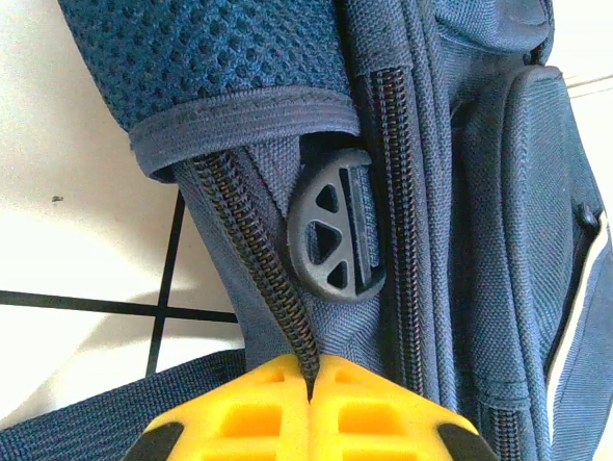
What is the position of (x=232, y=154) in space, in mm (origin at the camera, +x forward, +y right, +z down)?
(68, -12, -13)

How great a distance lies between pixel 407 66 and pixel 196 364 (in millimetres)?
106

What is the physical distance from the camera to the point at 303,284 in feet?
0.251

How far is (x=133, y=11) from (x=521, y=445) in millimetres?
132

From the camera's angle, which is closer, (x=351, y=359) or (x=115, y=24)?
(x=115, y=24)

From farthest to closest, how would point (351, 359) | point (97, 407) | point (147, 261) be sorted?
point (147, 261), point (97, 407), point (351, 359)

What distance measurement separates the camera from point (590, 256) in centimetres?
16.0

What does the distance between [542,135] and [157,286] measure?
14.1 centimetres

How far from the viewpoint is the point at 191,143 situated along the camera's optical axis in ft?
0.214

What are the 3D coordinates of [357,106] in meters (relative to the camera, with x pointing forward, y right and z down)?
(0.083, 0.010, -0.025)

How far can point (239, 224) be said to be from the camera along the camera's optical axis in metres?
0.070

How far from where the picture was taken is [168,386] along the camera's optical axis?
0.415 ft

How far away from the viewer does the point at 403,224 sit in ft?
0.284

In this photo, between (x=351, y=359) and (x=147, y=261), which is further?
(x=147, y=261)

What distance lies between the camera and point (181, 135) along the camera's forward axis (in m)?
0.065

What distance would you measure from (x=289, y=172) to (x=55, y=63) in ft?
0.340

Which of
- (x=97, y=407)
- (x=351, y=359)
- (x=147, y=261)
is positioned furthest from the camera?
(x=147, y=261)

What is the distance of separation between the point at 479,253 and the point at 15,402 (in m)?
0.138

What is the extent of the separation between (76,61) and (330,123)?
10.5 centimetres

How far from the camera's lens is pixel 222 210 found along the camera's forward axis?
0.229 feet

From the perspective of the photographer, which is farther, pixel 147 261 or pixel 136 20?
pixel 147 261

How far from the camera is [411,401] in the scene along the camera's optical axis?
0.071 m

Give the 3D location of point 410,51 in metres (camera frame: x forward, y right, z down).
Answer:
(0.083, 0.021, -0.036)
